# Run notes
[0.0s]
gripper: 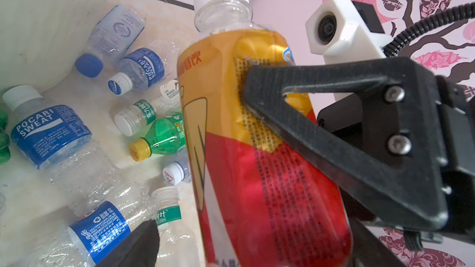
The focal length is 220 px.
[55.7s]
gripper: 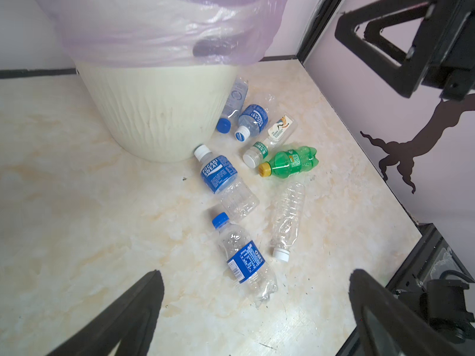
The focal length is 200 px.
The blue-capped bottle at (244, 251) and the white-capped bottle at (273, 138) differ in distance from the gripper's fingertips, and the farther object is the white-capped bottle.
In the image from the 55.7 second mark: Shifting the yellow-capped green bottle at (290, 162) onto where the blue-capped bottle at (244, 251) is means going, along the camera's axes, 9.9 cm left, 14.6 cm down and 11.7 cm back.
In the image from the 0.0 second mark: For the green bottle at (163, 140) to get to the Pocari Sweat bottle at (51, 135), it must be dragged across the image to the left.
